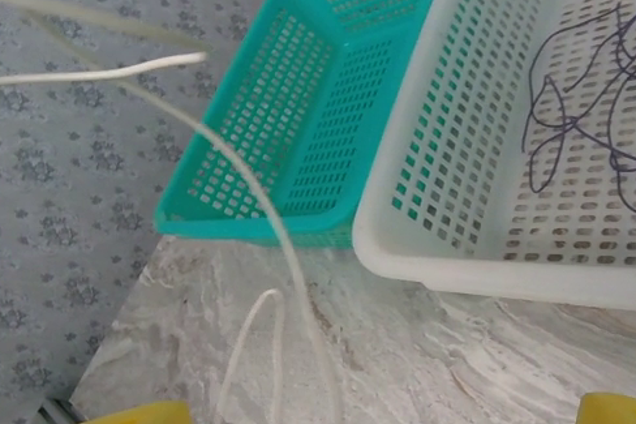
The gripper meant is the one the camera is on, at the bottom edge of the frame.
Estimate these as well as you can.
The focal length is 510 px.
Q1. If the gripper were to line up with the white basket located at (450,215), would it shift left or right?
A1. Right.

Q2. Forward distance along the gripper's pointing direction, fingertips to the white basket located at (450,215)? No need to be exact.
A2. Roughly 24 centimetres ahead of the tips.

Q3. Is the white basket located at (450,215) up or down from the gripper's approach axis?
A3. Move the gripper down.

